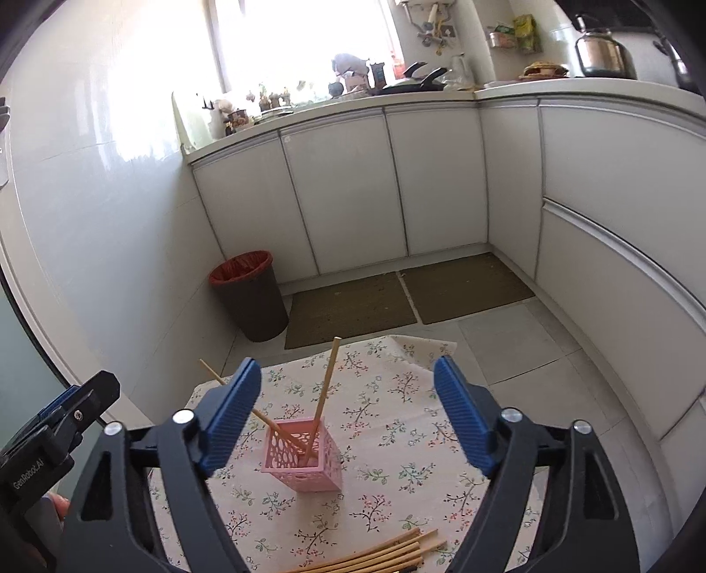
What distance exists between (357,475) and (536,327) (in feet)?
2.581

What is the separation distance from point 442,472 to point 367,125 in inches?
40.94

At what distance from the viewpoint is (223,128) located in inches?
47.10

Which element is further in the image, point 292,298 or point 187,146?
point 292,298

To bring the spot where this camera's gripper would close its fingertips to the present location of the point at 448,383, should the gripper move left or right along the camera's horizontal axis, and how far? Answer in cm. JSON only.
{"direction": "right", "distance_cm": 3.8}

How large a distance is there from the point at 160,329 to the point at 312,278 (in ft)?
2.343

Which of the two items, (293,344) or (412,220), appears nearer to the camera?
(293,344)

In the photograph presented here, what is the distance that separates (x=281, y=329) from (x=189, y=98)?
1151 mm

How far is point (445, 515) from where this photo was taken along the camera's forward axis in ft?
0.777

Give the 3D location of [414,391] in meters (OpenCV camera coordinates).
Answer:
(0.108, 0.164, 0.418)

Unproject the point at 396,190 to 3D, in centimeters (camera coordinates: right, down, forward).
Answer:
(18.9, -40.2, 101.6)

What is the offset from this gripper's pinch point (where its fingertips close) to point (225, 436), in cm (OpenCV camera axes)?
(-4.2, 1.1, -5.5)

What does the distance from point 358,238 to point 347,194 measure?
0.644 feet

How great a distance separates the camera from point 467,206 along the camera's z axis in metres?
1.058

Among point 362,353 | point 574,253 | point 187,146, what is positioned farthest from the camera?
point 187,146

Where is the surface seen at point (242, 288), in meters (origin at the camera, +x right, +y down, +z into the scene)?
(-0.365, -0.009, 0.890)

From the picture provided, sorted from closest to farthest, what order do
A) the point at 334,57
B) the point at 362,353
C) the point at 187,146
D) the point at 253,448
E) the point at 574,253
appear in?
the point at 253,448 → the point at 362,353 → the point at 574,253 → the point at 187,146 → the point at 334,57

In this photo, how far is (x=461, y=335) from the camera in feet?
2.751

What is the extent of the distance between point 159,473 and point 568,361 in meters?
1.074

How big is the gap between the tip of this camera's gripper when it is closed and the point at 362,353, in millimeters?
382

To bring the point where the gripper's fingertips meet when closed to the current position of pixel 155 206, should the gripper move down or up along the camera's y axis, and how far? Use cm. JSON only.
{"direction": "up", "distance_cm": 31.1}

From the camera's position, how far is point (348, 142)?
2.968 ft

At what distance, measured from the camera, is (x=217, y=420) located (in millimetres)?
72

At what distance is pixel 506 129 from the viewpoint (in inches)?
28.07

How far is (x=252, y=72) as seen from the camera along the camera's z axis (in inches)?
45.67

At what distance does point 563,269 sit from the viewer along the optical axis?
2.112ft

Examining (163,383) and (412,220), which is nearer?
(163,383)
